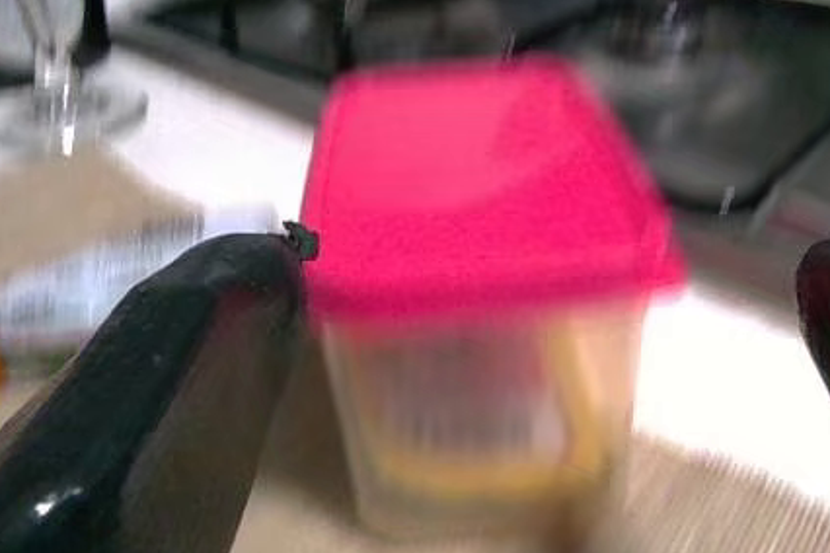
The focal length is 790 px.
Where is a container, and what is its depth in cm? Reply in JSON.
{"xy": [491, 221], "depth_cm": 14.1}
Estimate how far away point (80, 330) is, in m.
0.194
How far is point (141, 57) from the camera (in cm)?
43.4
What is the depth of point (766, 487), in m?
0.166
